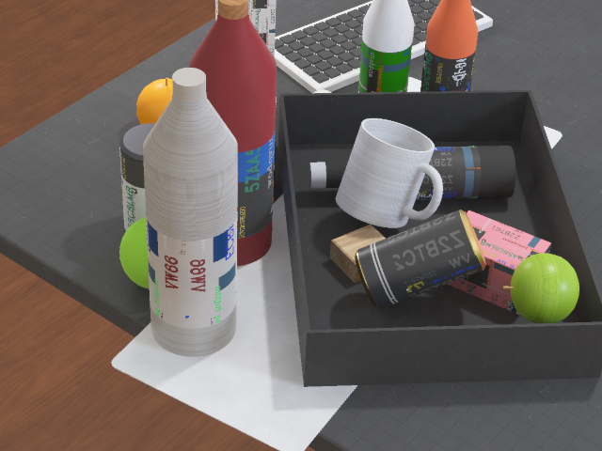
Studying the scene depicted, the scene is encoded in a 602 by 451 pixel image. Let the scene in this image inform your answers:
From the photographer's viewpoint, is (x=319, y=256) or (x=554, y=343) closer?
(x=554, y=343)

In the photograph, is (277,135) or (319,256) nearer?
(319,256)

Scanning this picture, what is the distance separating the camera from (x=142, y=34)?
358.1 cm

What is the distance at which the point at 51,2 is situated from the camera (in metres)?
3.68

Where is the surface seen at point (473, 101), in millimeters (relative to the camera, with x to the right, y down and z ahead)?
(205, -148, 1683)

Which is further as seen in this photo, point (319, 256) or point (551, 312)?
point (319, 256)

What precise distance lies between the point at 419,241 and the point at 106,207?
1.273 feet

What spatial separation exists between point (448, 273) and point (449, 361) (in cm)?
9.1

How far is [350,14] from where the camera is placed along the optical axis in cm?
191.2

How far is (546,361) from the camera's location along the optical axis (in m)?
1.41

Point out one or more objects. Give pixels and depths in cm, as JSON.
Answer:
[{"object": "bottle", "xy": [191, 222], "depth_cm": 131.6}, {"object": "can", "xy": [419, 259], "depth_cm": 142.3}]

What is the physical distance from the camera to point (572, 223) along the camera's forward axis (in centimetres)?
150.2

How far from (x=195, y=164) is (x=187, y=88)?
71 mm

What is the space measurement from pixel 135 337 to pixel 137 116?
1.147ft

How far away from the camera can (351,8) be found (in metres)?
1.93

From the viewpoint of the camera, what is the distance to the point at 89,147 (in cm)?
169.2

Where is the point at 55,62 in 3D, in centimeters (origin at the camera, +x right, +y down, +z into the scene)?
(-60.1, -40.1, 347.0)

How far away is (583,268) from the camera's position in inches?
57.60
